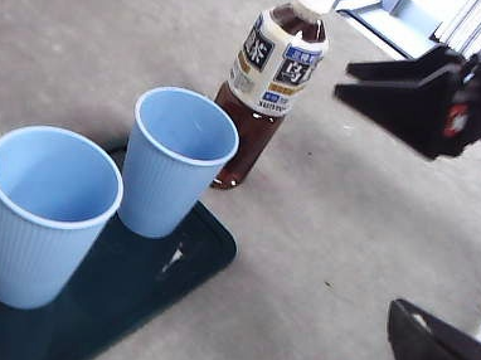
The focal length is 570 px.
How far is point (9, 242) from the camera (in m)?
0.345
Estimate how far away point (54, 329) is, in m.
0.399
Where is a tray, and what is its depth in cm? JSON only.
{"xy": [131, 276], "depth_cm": 45.3}
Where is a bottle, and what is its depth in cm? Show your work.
Pixel: (280, 54)
Endpoints: (234, 62), (296, 98)
Apparent size = sqrt((296 - 234)^2 + (98 - 62)^2) = 72 px
Actual size ≈ 6.2 cm
Depth = focal length * actual size / apparent size = 570 * 6.2 / 72 = 49.1 cm
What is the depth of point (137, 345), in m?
0.418
